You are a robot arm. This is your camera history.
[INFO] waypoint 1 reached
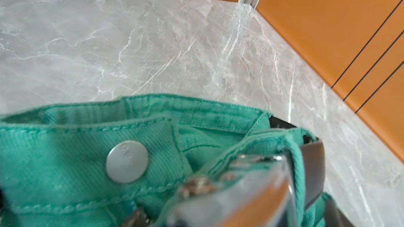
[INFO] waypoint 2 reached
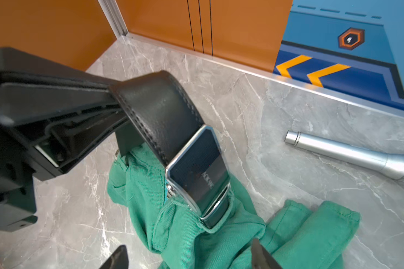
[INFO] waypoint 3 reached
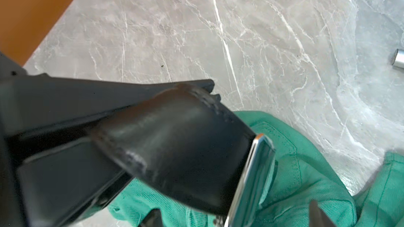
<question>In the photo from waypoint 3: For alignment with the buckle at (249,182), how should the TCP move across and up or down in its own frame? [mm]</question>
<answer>right: 5 mm, up: 11 mm</answer>
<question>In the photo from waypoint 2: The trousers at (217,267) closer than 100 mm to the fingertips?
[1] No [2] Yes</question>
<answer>1</answer>
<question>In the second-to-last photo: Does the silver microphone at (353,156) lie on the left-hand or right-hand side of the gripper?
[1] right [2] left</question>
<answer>1</answer>
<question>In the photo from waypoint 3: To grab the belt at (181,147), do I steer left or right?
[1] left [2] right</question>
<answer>1</answer>
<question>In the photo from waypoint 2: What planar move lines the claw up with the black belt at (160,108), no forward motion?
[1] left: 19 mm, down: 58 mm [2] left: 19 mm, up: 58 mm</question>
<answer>2</answer>
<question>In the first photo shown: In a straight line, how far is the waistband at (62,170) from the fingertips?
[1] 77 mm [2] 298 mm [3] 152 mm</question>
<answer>1</answer>
